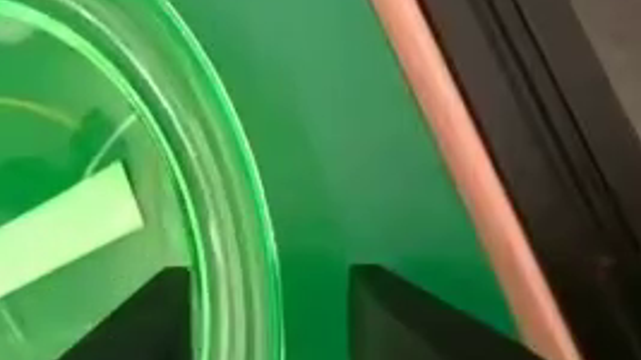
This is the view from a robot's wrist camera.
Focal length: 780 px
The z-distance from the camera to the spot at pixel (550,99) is 4.8 inches.
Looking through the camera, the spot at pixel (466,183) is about 4.9 inches away.
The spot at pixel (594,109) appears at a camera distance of 4.8 inches.
